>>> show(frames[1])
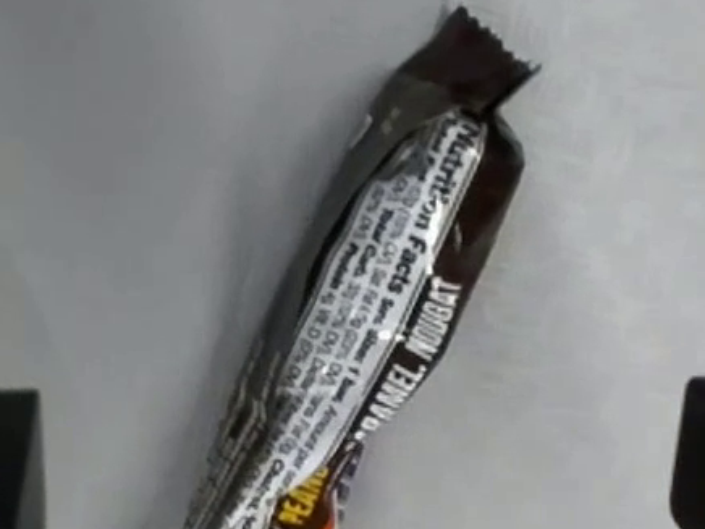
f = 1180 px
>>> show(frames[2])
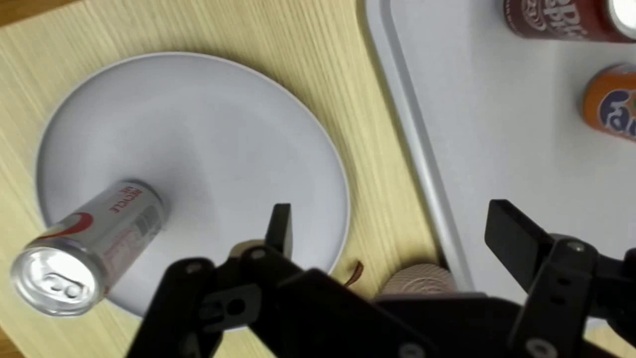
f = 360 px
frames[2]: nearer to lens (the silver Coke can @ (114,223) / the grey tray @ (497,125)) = silver Coke can
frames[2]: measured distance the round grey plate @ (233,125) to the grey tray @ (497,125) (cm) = 22
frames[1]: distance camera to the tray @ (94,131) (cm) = 22
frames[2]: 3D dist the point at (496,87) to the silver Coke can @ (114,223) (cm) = 31
